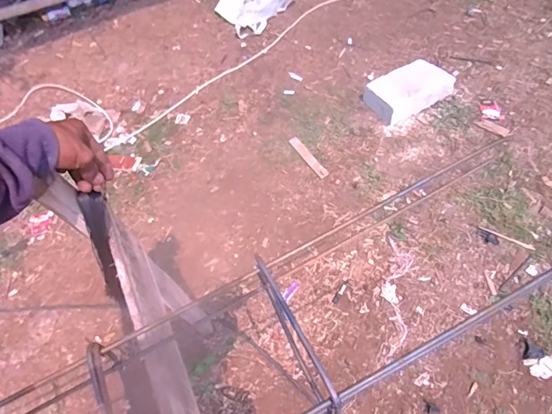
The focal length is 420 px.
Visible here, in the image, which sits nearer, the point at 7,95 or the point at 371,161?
the point at 371,161

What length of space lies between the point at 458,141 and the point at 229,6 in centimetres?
144.6

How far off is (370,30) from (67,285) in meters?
1.894

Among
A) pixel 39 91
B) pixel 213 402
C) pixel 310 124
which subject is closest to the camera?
pixel 213 402

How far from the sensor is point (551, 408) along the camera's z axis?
3.927ft

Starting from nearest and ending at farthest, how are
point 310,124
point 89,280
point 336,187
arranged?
point 89,280 < point 336,187 < point 310,124

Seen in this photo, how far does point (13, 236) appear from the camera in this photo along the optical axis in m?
1.726

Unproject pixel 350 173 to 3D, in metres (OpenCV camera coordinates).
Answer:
(0.305, -0.138, 1.704)

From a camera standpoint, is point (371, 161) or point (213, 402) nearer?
point (213, 402)

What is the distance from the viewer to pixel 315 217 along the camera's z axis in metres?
1.598

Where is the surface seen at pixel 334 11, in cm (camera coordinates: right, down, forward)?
(33.3, -110.9, 236.6)

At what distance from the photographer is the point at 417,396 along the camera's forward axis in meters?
1.228

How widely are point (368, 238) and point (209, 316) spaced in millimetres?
639

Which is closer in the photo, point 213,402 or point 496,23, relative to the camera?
point 213,402

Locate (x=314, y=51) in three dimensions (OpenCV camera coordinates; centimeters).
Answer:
(20.1, -80.7, 217.5)

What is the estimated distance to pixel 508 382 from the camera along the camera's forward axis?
1239mm

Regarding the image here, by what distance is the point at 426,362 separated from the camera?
1277 millimetres

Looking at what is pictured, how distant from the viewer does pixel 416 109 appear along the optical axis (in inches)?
72.42

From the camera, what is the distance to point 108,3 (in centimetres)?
252.7

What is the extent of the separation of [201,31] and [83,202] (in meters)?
1.960

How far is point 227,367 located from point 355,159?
3.122 ft

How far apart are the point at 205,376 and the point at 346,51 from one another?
1681mm

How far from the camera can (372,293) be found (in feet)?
4.714
